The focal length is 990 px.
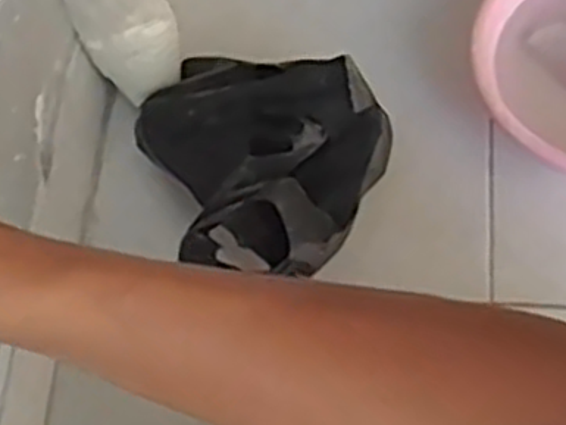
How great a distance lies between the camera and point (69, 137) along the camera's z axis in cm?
96.7

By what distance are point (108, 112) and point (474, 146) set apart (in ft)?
1.27

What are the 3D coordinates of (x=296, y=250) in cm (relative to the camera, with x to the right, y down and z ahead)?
(1.1, 3.2, 84.4)

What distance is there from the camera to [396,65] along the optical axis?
1035 millimetres

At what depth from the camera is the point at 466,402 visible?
1.178 feet

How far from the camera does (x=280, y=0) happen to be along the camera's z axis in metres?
1.07

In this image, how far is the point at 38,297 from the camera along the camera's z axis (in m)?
0.34

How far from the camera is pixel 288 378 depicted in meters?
0.35

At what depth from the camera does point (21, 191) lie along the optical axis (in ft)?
2.73

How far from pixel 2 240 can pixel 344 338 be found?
12.7 centimetres

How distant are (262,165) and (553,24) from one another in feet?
1.12

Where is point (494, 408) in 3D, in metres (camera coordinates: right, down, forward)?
(0.077, 0.071, 0.360)

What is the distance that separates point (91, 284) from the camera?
34.2cm

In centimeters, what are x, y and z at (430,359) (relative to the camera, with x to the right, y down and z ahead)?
(5.4, 5.4, 36.1)

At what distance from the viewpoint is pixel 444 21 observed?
3.430ft
